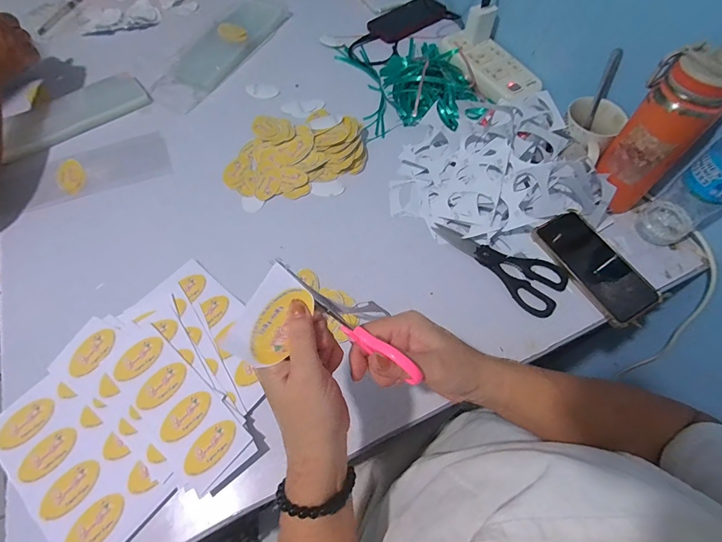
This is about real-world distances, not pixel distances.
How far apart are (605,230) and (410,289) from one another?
12.04 inches

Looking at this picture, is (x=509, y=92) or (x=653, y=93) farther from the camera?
(x=509, y=92)

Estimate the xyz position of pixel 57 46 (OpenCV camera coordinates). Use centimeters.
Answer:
(-65.0, -48.2, 80.0)

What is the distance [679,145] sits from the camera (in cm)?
45.7

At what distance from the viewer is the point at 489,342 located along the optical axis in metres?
0.478

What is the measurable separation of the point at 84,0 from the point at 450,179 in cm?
99.9

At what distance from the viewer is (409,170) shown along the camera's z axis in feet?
1.993

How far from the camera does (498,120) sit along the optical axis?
56.2 centimetres

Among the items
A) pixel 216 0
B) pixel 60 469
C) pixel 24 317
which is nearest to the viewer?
pixel 60 469

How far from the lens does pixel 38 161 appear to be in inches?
25.24

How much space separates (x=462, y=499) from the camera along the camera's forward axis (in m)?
0.283

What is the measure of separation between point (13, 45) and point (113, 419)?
25.26 inches

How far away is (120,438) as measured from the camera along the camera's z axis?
42.1 cm

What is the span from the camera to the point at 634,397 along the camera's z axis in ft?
1.026

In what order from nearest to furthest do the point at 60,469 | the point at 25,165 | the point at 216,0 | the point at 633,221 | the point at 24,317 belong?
the point at 60,469
the point at 24,317
the point at 633,221
the point at 25,165
the point at 216,0

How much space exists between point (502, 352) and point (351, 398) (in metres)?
0.197

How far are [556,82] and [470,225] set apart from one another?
0.372 meters

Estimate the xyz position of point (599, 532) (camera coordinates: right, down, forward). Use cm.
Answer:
(13.9, 15.2, 21.7)

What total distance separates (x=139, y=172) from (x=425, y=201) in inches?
18.59

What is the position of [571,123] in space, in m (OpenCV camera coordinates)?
(0.307, -0.215, 0.543)

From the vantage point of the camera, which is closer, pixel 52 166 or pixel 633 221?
pixel 633 221

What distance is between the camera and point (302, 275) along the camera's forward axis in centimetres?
51.6

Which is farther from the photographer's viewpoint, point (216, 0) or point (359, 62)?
point (216, 0)
